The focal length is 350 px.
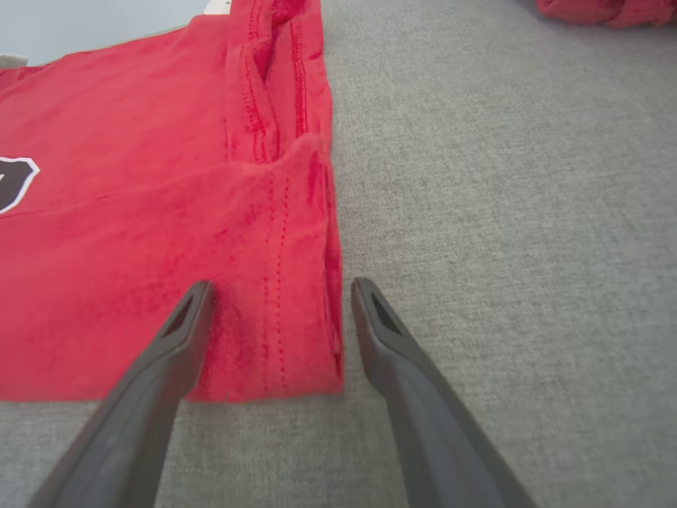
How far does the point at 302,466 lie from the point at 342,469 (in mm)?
10

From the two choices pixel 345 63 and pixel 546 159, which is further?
pixel 345 63

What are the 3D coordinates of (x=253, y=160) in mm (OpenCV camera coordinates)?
(-35, -39, 142)

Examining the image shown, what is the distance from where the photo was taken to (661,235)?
0.383 feet

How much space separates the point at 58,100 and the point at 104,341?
0.612ft

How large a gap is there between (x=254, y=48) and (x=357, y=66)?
0.174 ft

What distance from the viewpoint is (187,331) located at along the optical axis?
82 mm

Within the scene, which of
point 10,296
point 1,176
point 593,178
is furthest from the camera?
point 1,176

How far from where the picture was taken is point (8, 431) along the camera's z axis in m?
0.09

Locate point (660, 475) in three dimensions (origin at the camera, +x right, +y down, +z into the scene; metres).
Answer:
(0.075, 0.051, 0.081)

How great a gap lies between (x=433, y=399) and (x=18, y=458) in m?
0.12

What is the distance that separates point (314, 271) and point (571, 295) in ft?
0.24

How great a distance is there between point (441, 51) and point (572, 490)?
0.19 meters

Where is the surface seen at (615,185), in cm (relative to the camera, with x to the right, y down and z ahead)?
(9.4, -2.3, 12.9)

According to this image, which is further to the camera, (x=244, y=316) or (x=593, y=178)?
(x=593, y=178)

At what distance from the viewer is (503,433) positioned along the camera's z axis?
87 mm

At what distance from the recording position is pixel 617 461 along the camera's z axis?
0.08 meters

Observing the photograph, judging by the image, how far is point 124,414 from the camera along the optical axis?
5.9 centimetres

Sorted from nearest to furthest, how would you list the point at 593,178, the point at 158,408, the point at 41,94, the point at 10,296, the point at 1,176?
the point at 158,408 → the point at 10,296 → the point at 593,178 → the point at 1,176 → the point at 41,94

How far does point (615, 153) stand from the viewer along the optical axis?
13.8 cm

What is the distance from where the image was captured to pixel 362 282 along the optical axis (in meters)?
0.10

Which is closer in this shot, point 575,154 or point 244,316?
point 244,316

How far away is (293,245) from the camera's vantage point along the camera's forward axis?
0.10m
